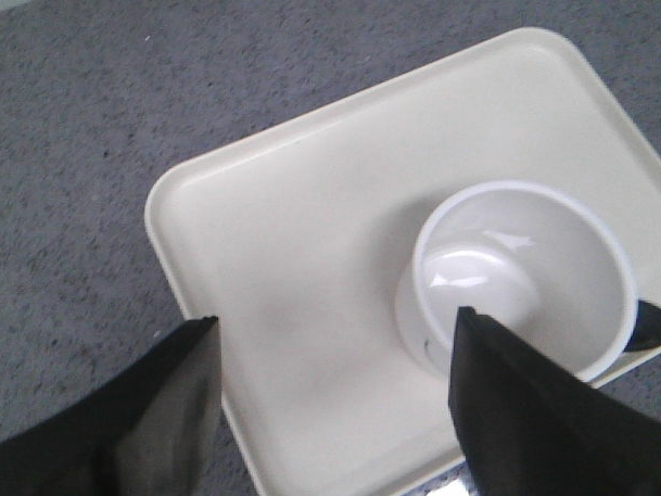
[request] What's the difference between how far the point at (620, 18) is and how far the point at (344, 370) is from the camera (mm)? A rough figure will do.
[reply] Around 80 millimetres.
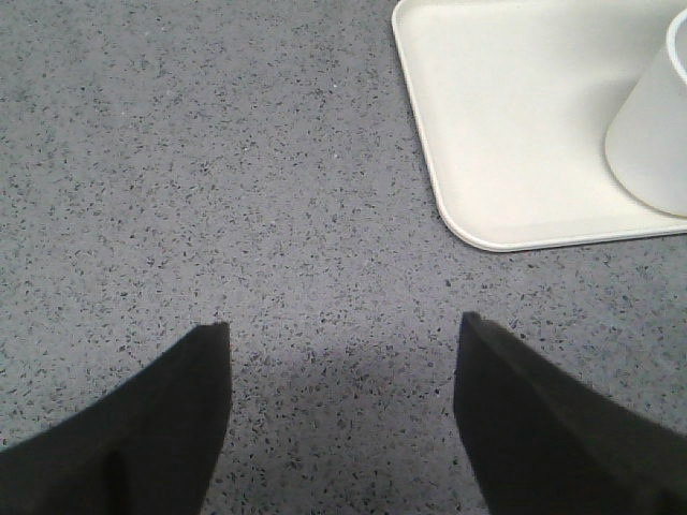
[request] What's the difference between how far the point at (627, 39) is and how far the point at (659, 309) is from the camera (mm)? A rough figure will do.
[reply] Around 99 millimetres.
